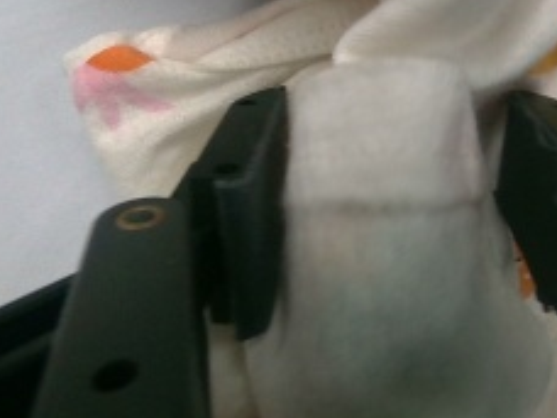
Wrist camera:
Using depth, how far is the cloth at (382, 294) from point (521, 209) in centimeters? around 2.8 cm
Report the depth value at the cloth at (382, 294). (in centimeters) around 6.8 cm
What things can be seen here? A black gripper, pale cloth with some orange and pink patterning, and a plain whitish surface are in view.
Estimate the depth separation of point (247, 77) relative to point (394, 375). (in centimeters) around 3.0 cm
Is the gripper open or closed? The gripper's jaws are apart, with pale fabric between them.
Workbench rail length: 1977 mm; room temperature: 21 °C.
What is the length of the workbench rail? 1977 mm
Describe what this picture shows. A close-up shows the black jaws of a gripper on either side of a bunched piece of pale fabric, with more cloth bearing orange and pink marks behind it.
